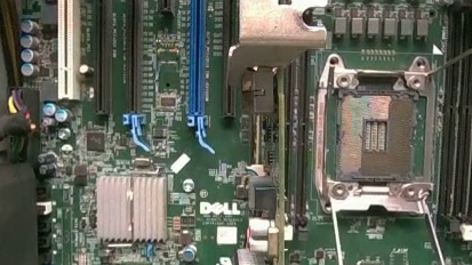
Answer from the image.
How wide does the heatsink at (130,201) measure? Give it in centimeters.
Roughly 4.5 centimeters.
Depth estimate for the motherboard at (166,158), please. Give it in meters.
I'd estimate 0.295 meters.
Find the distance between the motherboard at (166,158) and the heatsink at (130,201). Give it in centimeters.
My estimate is 3.6 centimeters.
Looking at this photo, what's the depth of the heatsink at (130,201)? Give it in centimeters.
About 29.3 centimeters.
